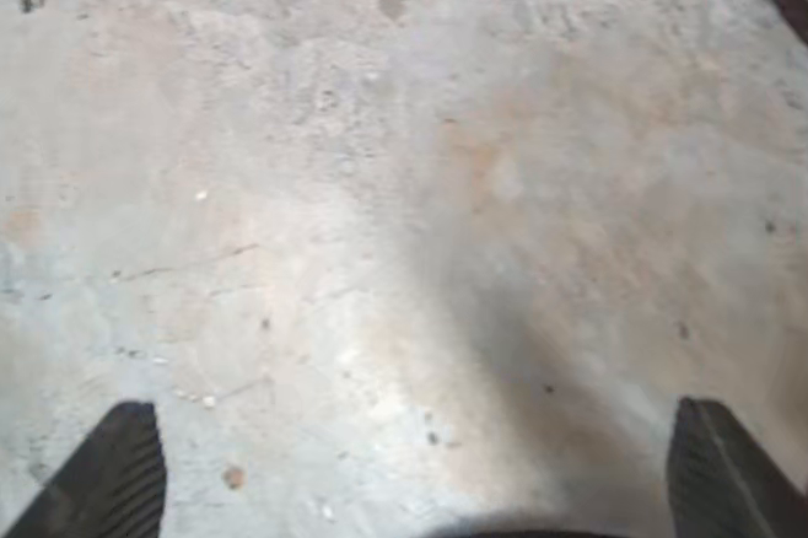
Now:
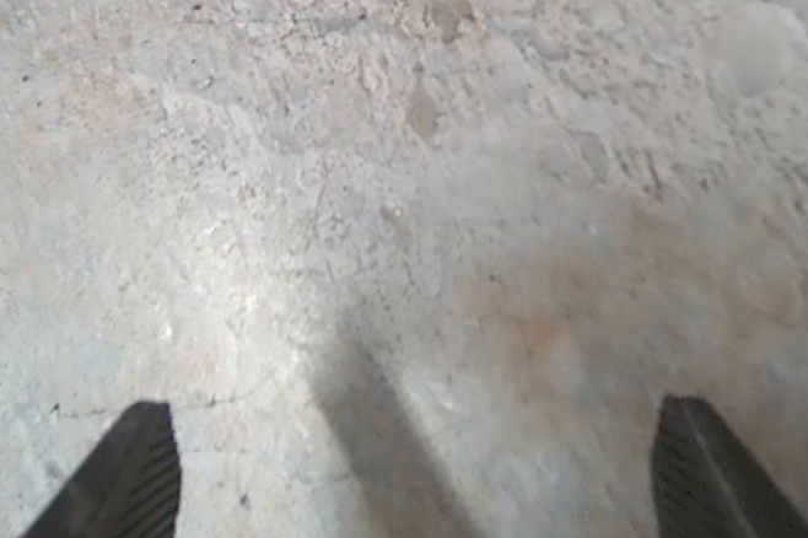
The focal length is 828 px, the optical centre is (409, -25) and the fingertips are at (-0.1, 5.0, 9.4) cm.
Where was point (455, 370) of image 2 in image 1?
[424, 196]
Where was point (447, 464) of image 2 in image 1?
[420, 271]
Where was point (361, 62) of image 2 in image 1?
out of view
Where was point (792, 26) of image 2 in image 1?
out of view
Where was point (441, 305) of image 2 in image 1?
[410, 147]
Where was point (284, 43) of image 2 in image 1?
out of view
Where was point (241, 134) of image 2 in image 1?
[252, 36]
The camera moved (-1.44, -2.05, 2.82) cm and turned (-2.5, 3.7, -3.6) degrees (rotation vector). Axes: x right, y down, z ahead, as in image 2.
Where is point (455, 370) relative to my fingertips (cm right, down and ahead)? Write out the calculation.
In image 1: (424, 196)
Lens distortion: small
Without the rotation = (424, 196) rotated by (2.5, -3.7, 3.6) degrees = (358, 157)
Disparity in y = 157 - 370 = -213 px
Pixels from centre = 157 - (-25) = 182 px
Depth = (focal length * move down - pixels from centre * move ahead) / disparity = (828 * (-2.05) - 182 * 2.82) / (-213) = (-1697.4 - 513.24) / (-213) = -2210.64 / (-213) = 10.4 cm
Right of the camera ~ 0.6 cm
Down from the camera ~ 4.6 cm
From the fingertips = (right, down, depth) - fingertips = (0.6, 4.6, 10.4) - (-0.1, 5.0, 9.4) = (0.7, -0.4, 1.0) cm
Would the fingertips close on that exact spot? maybe
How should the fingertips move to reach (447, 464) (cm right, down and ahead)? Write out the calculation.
In image 1: (420, 271)
Lens distortion: small
Without the rotation = (420, 271) rotated by (2.5, -3.7, 3.6) degrees = (349, 230)
Disparity in y = 230 - 464 = -234 px
Pixels from centre = 230 - (-25) = 255 px
Depth = (focal length * move down - pixels from centre * move ahead) / disparity = (828 * (-2.05) - 255 * 2.82) / (-234) = (-1697.4 - 719.1) / (-234) = -2416.5 / (-234) = 10.3 cm
Right of the camera ~ 0.5 cm
Down from the camera ~ 5.7 cm
From the fingertips = (right, down, depth) - fingertips = (0.5, 5.7, 10.3) - (-0.1, 5.0, 9.4) = (0.6, 0.7, 0.9) cm
Would the fingertips close on that exact spot? yes
